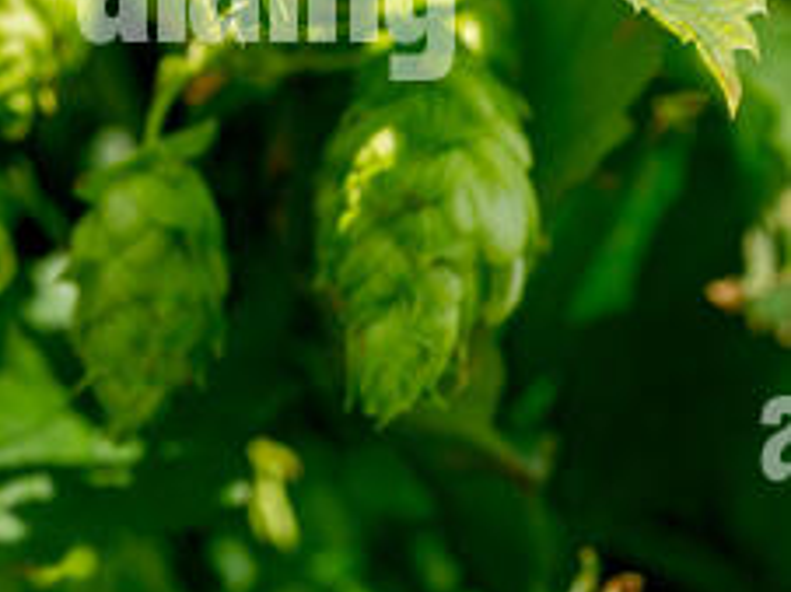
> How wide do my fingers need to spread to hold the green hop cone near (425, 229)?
0.026 metres.
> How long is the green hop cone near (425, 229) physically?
0.043 metres.
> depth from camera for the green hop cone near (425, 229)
0.322 metres.
